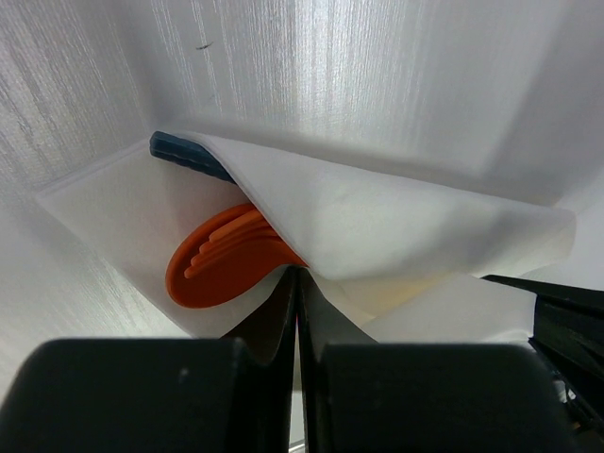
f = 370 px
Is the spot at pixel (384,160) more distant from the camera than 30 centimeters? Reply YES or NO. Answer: NO
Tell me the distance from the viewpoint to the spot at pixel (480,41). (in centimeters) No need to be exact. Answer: 10 centimeters
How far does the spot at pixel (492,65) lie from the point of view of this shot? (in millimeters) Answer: 110 millimeters
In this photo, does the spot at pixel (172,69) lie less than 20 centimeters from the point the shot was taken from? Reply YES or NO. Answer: YES
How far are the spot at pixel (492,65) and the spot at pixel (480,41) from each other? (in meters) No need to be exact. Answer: 0.01 meters
